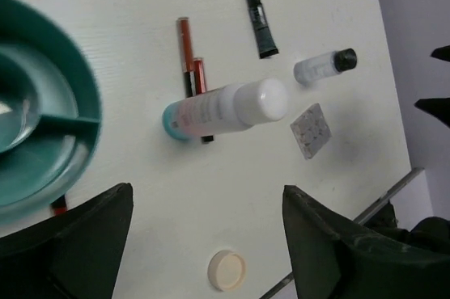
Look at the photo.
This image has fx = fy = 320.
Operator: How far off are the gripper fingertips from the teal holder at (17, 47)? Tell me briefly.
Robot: Around 0.218 m to the teal holder.
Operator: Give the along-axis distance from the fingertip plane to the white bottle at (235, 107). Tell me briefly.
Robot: The white bottle at (235, 107): 0.120 m.
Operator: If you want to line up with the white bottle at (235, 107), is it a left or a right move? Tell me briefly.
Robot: I'm going with right.
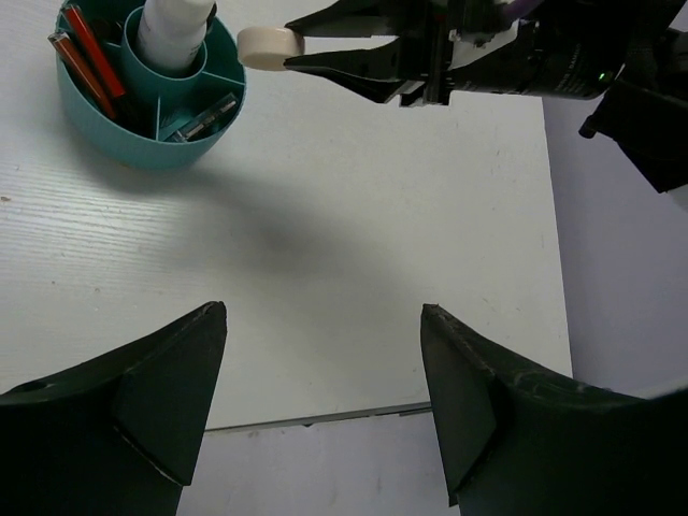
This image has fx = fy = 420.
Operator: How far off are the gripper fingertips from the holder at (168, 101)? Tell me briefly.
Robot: Around 0.289 m to the holder at (168, 101).
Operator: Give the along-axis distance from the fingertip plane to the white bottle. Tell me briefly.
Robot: The white bottle: 0.231 m.
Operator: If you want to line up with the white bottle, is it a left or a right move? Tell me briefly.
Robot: I'm going with left.
